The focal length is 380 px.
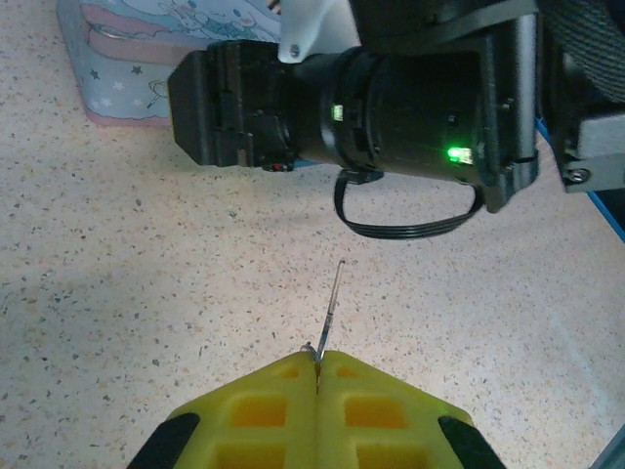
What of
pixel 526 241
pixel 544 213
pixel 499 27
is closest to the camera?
pixel 499 27

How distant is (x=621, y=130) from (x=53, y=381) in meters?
0.252

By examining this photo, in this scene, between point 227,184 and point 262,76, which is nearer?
point 262,76

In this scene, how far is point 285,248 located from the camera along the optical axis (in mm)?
289

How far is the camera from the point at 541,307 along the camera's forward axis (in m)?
0.408

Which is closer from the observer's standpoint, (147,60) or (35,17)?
(147,60)

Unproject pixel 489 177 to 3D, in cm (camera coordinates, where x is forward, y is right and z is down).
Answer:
(14.3, 6.7, -2.1)

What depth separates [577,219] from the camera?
57.2cm

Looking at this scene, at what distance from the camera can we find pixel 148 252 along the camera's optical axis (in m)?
0.237

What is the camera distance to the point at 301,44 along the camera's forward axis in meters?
0.186

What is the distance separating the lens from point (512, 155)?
0.142 metres

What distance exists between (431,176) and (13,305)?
0.696 ft

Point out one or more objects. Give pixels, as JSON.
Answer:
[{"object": "key", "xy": [334, 294]}]

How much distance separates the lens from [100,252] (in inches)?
8.80

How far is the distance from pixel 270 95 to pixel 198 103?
1.57 inches

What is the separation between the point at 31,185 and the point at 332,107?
0.187 m

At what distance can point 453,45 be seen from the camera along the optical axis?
0.121 metres

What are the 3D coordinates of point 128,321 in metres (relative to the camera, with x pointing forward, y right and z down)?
(0.211, -0.103, 0.049)
